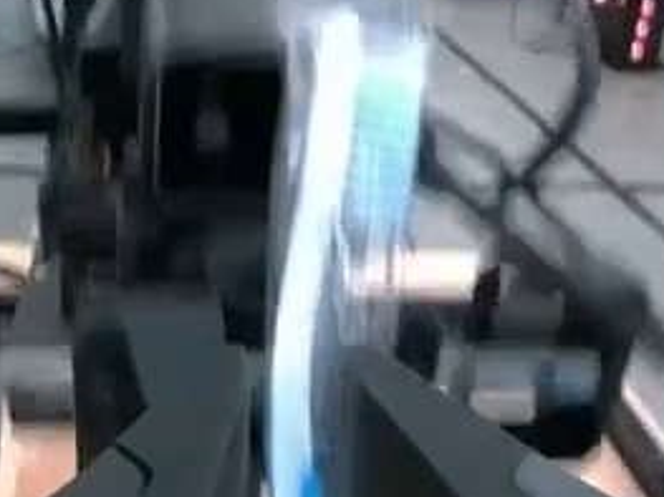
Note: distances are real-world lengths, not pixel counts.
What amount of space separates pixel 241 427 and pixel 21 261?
2.203ft

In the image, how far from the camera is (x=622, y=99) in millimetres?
4274

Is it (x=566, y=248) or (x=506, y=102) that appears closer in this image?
(x=566, y=248)

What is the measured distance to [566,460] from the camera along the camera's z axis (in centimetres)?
21.6

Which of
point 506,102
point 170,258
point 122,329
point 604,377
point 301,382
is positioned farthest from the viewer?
point 506,102

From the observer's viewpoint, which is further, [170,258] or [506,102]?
[506,102]

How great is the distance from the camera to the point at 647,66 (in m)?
4.72

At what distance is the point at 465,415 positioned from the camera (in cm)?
8.4

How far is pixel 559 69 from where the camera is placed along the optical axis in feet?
14.79

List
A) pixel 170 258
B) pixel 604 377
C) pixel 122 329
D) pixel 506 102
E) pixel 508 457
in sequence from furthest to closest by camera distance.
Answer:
1. pixel 506 102
2. pixel 604 377
3. pixel 170 258
4. pixel 122 329
5. pixel 508 457

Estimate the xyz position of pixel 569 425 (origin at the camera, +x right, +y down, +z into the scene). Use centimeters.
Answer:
(5.7, 4.3, 21.0)

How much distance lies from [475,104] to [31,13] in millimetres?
2919

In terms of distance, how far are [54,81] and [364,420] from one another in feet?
3.11

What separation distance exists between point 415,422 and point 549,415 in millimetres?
135

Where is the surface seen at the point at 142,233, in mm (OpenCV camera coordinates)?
(-44, -3, 184)

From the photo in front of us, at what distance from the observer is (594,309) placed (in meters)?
0.20

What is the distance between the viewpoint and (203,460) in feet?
0.23

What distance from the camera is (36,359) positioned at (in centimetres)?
17.9

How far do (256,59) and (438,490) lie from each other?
0.12 metres

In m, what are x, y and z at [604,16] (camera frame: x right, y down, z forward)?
(1.470, -1.276, 4.708)

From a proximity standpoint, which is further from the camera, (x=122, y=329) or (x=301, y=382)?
(x=122, y=329)

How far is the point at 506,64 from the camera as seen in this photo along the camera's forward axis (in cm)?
450.4

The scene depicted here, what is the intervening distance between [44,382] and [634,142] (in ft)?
12.56
